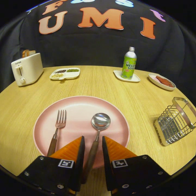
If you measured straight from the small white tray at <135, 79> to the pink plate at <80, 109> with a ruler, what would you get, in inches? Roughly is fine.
Looks like 14 inches.
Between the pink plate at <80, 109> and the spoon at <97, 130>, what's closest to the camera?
The spoon is nearer the lens.
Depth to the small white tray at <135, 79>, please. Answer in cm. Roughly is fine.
It's 44 centimeters away.
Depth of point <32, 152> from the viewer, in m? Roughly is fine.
About 0.11 meters.
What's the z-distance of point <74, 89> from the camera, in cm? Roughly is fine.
Maybe 33 centimeters.
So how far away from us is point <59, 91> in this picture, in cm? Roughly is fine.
Around 32 centimeters.
